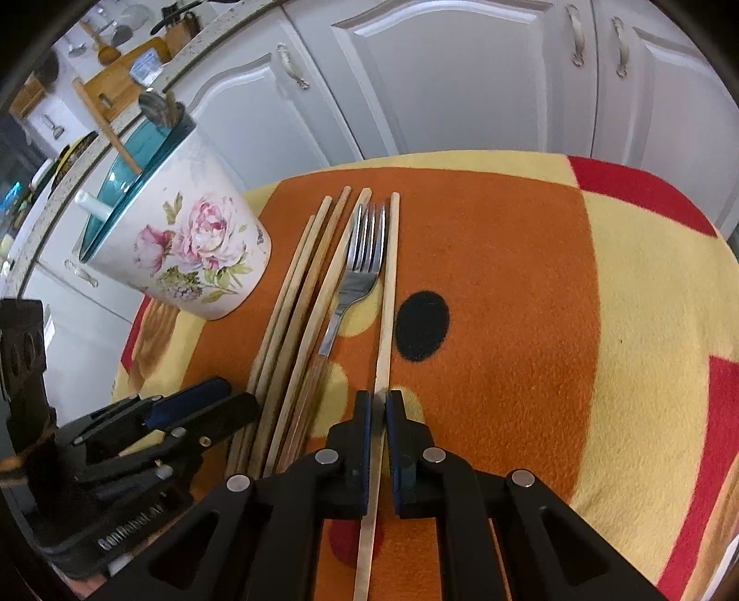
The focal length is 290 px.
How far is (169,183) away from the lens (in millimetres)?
105

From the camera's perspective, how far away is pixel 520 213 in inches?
5.64

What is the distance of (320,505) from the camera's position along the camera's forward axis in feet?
0.218

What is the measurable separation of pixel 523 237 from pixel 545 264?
0.068 ft

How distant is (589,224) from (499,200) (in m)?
0.060

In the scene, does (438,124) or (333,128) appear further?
(333,128)

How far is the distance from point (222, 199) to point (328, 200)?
82 mm

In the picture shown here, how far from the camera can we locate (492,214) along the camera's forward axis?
15.0 cm

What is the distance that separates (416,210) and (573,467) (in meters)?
0.168

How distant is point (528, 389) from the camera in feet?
0.356

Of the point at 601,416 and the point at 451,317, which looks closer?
the point at 601,416

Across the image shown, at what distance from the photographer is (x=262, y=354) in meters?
0.163

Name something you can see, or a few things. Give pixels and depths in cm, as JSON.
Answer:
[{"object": "wooden handle", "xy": [308, 392], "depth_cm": 14.3}, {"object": "single pale wooden chopstick", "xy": [388, 296], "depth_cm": 14.8}]

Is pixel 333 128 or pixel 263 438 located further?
pixel 333 128

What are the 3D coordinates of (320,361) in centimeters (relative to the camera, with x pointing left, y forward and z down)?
(2.6, 14.3, 1.7)

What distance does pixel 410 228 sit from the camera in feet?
0.543

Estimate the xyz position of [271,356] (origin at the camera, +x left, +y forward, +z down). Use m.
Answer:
(0.059, 0.159, 0.017)

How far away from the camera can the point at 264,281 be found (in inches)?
7.63
